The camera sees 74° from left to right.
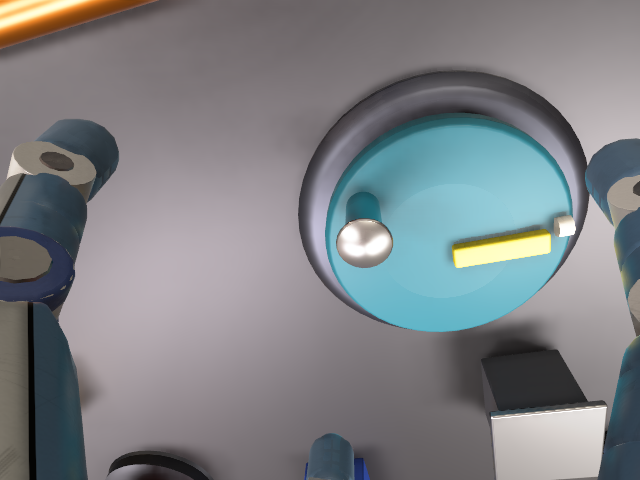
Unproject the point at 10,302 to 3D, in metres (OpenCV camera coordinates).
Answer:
(-0.045, 0.009, 0.062)

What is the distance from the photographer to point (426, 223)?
0.252m

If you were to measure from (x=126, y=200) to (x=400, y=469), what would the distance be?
1.193 ft

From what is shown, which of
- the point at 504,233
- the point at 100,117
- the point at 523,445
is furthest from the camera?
the point at 523,445

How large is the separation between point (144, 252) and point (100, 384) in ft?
0.541

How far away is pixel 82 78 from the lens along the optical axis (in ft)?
0.857

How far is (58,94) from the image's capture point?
0.267 m

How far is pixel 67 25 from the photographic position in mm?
230

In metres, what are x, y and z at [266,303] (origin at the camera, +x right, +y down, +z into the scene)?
(-0.043, 0.051, 0.337)

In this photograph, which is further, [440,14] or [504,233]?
[504,233]

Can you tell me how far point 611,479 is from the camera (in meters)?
0.052

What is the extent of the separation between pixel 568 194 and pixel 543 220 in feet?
0.063

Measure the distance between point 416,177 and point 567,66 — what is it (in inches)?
4.16

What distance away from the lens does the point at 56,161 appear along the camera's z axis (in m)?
0.094

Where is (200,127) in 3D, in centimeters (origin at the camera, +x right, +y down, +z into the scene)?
(-7.6, -7.2, 27.1)

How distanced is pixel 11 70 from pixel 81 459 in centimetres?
29.3

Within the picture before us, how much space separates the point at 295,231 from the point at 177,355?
0.548ft

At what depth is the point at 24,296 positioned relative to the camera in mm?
65

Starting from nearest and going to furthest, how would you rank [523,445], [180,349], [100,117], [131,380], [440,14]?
1. [440,14]
2. [100,117]
3. [523,445]
4. [180,349]
5. [131,380]

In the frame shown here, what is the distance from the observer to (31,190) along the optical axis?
0.083 metres

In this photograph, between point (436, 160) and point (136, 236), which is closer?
point (436, 160)

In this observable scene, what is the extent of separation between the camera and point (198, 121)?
269mm

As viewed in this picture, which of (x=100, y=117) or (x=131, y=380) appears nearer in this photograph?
(x=100, y=117)
